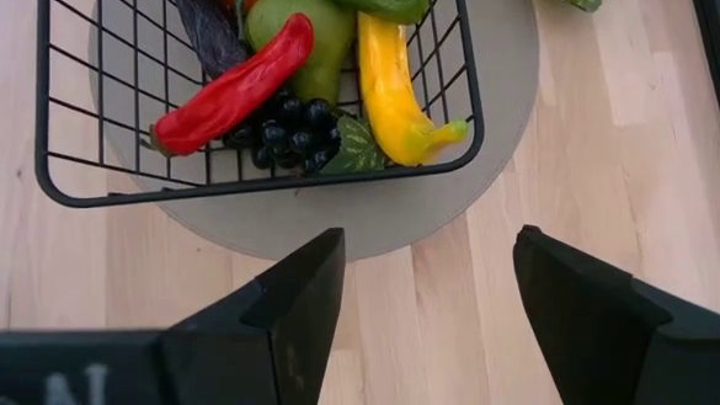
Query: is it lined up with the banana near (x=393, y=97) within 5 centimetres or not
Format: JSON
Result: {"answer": true}
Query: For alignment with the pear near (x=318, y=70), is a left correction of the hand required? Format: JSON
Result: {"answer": true}
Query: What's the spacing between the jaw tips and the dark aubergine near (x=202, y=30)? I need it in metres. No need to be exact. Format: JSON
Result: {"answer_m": 0.26}
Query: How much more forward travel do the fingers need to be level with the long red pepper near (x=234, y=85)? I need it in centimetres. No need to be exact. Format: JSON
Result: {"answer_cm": 16}
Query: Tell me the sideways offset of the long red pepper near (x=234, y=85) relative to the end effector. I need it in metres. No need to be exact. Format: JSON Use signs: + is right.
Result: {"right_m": -0.11}
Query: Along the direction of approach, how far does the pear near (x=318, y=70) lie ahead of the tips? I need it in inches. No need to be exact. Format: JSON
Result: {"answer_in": 8}
